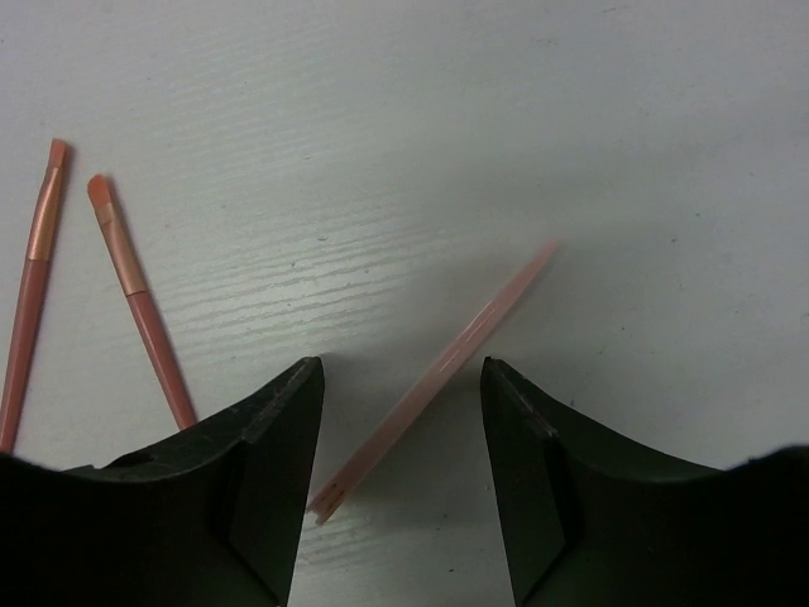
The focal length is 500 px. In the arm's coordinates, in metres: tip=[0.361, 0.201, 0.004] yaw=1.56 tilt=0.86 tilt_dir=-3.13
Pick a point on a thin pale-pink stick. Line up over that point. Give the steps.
Thin pale-pink stick: at (437, 374)
Where the gripper would land: (400, 370)
Offset right in the image ~ 0.011 m
Offset up in the image ~ -0.002 m
Image right, in the arm's axes = (cos(yaw), sin(yaw)) = (cos(1.56), sin(1.56)) = (0.011, 1.000)
Image up, in the arm's axes = (-sin(yaw), cos(yaw)) = (-1.000, 0.011)
Move = offset right * image right + offset up * image up = 0.011 * (0.011, 1.000) + (-0.002) * (-1.000, 0.011) = (0.002, 0.011) m
Goal = tip + move = (0.361, 0.201) + (0.002, 0.011) = (0.363, 0.212) m
Length of the move = sqrt(0.002**2 + 0.011**2) = 0.011 m
Lined up before moving (within 0.02 m)? 0.011 < 0.02, so yes
